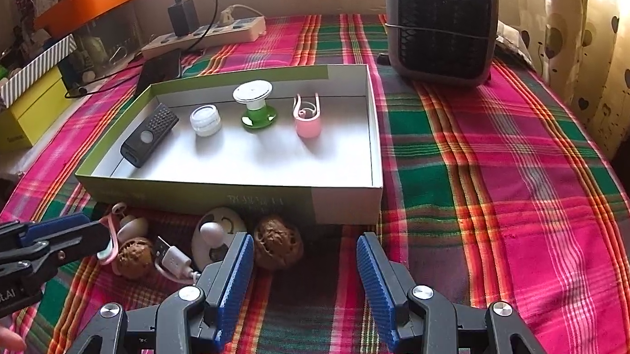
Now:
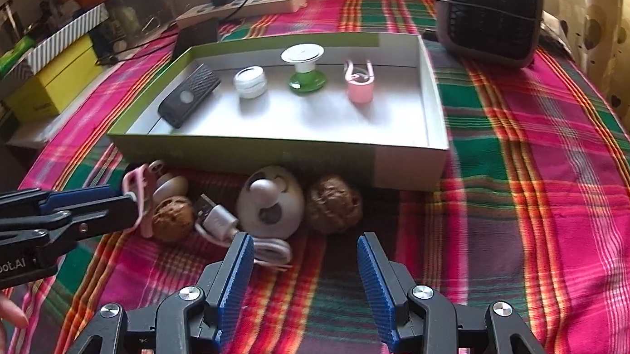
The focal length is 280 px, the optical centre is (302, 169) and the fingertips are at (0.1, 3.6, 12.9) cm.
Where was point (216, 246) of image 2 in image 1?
[174, 282]
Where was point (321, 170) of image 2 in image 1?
[266, 210]
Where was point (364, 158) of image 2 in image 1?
[302, 199]
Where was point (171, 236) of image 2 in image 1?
[135, 274]
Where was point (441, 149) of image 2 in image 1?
[375, 187]
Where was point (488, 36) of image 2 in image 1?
[439, 58]
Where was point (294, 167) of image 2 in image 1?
[240, 208]
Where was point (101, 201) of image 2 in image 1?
[76, 228]
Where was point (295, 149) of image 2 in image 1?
[238, 193]
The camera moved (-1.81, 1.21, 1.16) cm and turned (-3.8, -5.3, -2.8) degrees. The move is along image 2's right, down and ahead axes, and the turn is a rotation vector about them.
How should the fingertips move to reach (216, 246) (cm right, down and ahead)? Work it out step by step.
In image 1: (174, 282)
Lens distortion: too large to triangulate
Depth by eye ≈ 14.9 cm
Right of the camera ≈ -4.9 cm
Down from the camera ≈ 4.4 cm
From the fingertips = (right, down, depth) - fingertips = (-4.9, 4.4, 14.9) - (0.1, 3.6, 12.9) = (-5.0, 0.8, 2.0) cm
If I closed now, would that point be between the fingertips? no
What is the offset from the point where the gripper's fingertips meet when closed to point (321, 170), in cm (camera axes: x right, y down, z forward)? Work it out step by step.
In image 1: (266, 210)
Lens distortion: small
Without the rotation = (266, 210) rotated by (3.8, 5.3, 2.8) degrees = (291, 190)
Shift in x = 291 - 321 = -30 px
Pixels from centre = 291 - 302 = -11 px
Depth = (focal length × move right - pixels from centre × move ahead) / shift = (280 × (-1.81) - (-11) × 1.16) / (-30) = (-506.8 - (-12.76)) / (-30) = -494.04 / (-30) = 16.5 cm
Right of the camera = (x - centre x) × depth / focal length = (321 - 302) × 16.5 / 280 = 1.1 cm
Down from the camera = (y - centre y) × depth / focal length = (170 - 169) × 16.5 / 280 = 0.1 cm
From the fingertips = (right, down, depth) - fingertips = (1.1, 0.1, 16.5) - (0.1, 3.6, 12.9) = (1.0, -3.5, 3.6) cm
If I closed now, would that point be between the fingertips? no
